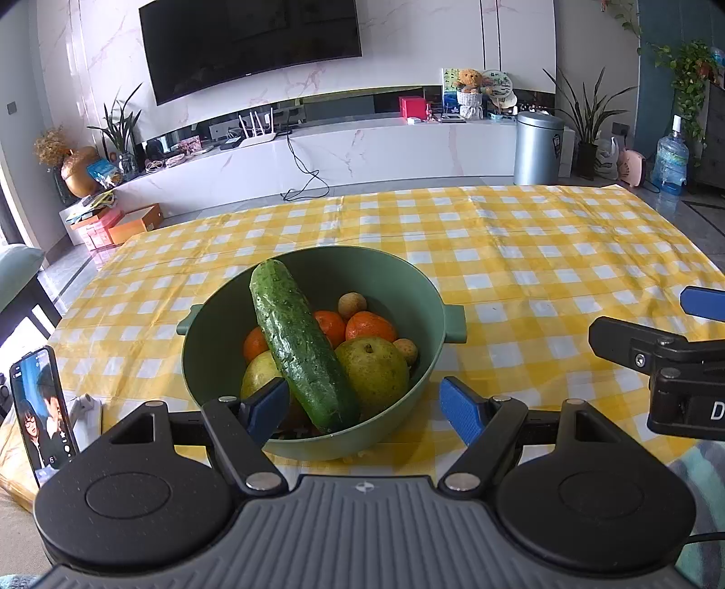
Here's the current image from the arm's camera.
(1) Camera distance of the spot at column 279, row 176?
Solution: The range from the camera to the spot at column 279, row 176 is 1.67m.
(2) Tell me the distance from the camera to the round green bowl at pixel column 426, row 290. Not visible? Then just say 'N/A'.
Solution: The camera is separated from the round green bowl at pixel column 426, row 290 by 0.26m.
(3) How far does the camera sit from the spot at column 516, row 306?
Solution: The picture puts the spot at column 516, row 306 at a depth of 0.34m.
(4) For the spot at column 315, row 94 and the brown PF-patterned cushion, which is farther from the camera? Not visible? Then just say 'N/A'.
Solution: N/A
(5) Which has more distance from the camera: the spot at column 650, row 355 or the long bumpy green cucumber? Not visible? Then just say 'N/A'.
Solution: Of the long bumpy green cucumber and the spot at column 650, row 355, the one with the larger depth is the long bumpy green cucumber.
